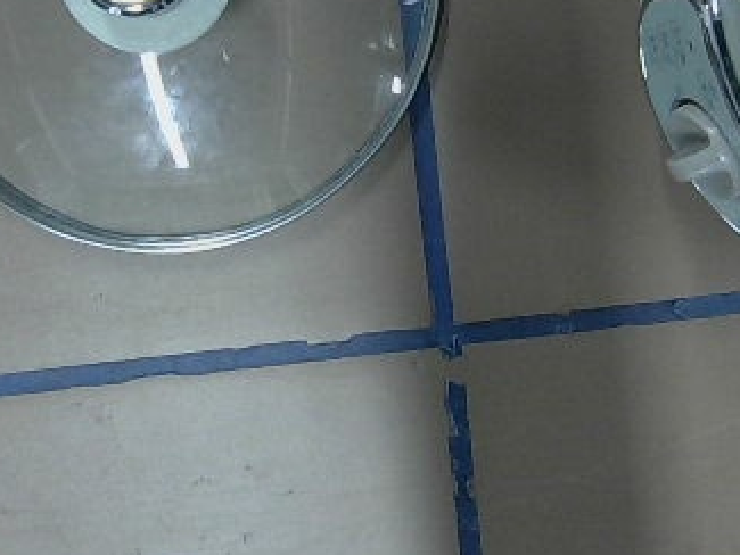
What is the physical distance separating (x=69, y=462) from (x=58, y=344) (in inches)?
2.14

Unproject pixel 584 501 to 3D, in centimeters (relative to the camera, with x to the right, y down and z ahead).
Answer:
(9.8, 10.2, 48.2)

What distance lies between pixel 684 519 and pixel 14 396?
30.7 cm

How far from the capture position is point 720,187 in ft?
1.205

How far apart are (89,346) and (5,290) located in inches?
1.73

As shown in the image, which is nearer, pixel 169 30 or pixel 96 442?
pixel 169 30

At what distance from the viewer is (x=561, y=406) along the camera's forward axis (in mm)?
475

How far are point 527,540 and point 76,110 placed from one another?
278 millimetres

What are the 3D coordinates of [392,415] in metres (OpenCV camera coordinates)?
(0.010, 0.062, 0.475)

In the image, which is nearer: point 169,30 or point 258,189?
point 169,30

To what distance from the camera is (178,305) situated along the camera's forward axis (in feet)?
1.530

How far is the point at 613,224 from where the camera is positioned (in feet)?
1.513

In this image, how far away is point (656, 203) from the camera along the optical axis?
460 millimetres

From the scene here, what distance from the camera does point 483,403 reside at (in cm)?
47.5

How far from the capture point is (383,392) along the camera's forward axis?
1.553ft

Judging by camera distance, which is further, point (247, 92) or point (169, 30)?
point (247, 92)

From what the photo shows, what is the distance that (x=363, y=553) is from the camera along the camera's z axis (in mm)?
486

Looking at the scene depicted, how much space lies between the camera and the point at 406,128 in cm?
45.4

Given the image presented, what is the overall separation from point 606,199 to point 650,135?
3.3cm

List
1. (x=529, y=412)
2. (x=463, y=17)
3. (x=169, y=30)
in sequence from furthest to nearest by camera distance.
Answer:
(x=529, y=412), (x=463, y=17), (x=169, y=30)

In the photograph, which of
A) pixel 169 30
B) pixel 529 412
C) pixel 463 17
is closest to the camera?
pixel 169 30

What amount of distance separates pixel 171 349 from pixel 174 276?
0.107ft

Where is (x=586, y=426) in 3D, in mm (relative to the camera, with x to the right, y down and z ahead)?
(98, 67, 476)
